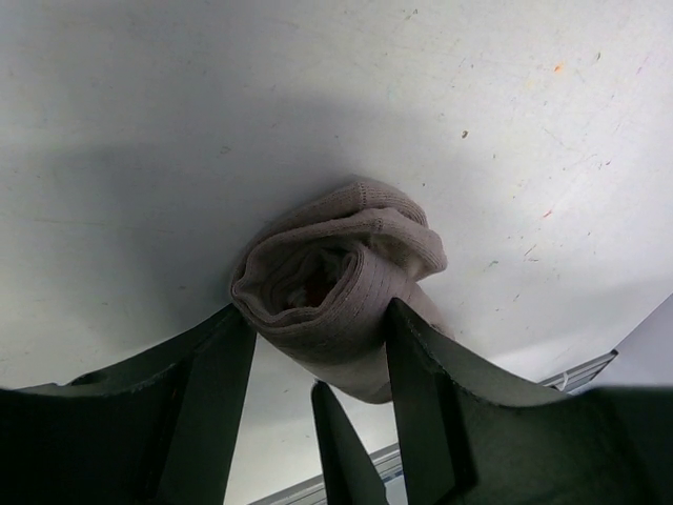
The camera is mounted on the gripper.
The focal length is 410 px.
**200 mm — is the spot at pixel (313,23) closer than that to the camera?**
Yes

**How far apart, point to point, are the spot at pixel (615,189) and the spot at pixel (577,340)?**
Approx. 281 mm

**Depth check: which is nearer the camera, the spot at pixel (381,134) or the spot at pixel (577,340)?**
The spot at pixel (381,134)

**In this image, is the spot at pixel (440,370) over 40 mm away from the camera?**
Yes

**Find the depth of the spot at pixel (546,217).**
Approx. 224 mm

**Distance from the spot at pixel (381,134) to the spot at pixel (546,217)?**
Approx. 140 mm

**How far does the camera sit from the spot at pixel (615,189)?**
Approx. 246 mm

